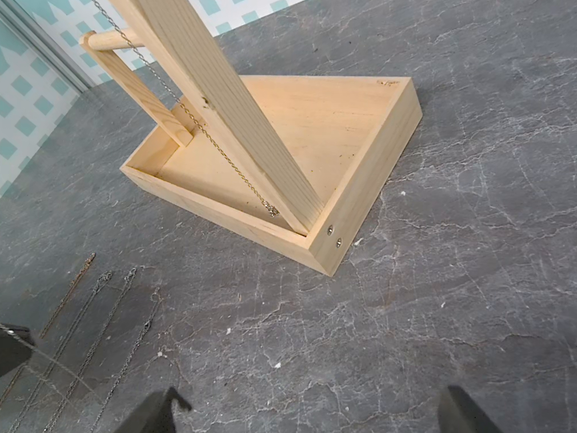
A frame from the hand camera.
What forward advance puts the fingertips level with the jewelry display stand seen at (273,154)? I need it in m. Round it. Number only.
0.14
From the wrist camera, does the jewelry display stand show up left or right of the gripper?
left
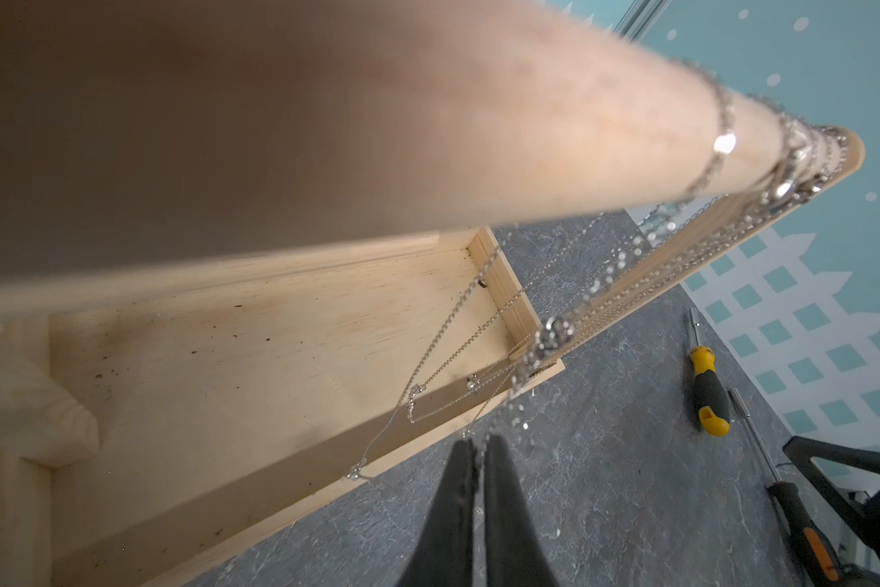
What forward advance puts the fingertips level with the screwdriver seen at (711,404)? I need it in m. Round it. Number only.
0.22
From the wrist camera, does the screwdriver seen at (711,404) show up left or right of the gripper?
right
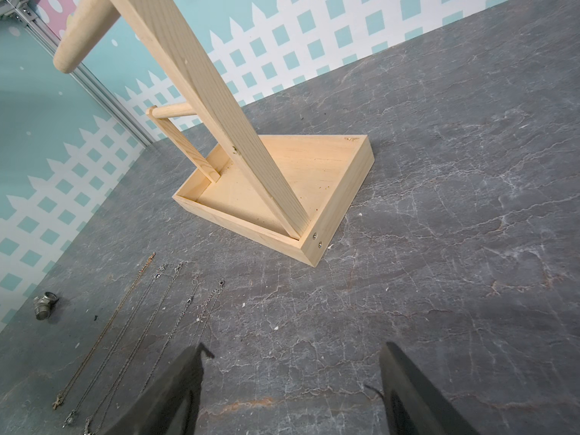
What forward advance puts the fingertips level with the jewelry display stand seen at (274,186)? I need it in m. Round it. Number only.
0.14
From the wrist camera, does the jewelry display stand show up left or right of the gripper?
left
